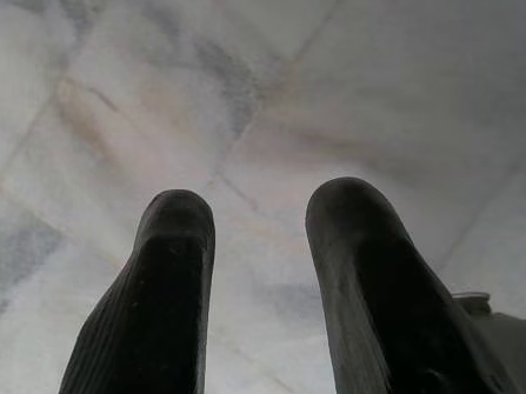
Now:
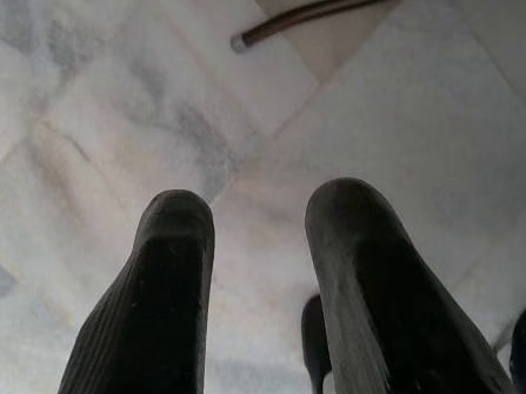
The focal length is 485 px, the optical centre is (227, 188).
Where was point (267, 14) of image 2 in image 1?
out of view
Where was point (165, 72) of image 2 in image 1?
[178, 10]
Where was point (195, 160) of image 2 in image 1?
[221, 93]
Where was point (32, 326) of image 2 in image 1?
[85, 277]
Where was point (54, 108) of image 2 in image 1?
[75, 63]
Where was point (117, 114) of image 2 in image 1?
[136, 59]
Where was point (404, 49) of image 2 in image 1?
out of view
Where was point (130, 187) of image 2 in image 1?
[159, 130]
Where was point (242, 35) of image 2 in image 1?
out of view
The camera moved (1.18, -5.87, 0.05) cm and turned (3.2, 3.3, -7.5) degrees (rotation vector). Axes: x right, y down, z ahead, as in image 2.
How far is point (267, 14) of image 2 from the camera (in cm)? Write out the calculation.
In image 1: out of view, so can't triangulate
Depth ≈ 69.8 cm
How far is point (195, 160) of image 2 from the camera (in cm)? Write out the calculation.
In image 1: (221, 93)
Lens distortion: small
With the camera's turn undone = (221, 93) rotated by (-3.2, -3.3, 7.5) degrees = (204, 119)
Disparity in y = 119 - 160 = -41 px
Pixels from centre = 119 - 188 = -69 px
Depth = (focal length × move down - pixels from centre × move ahead) / disparity = (485 × (-5.87) - (-69) × 0.05) / (-41) = (-2846.95 - (-3.45)) / (-41) = -2843.5 / (-41) = 69.4 cm
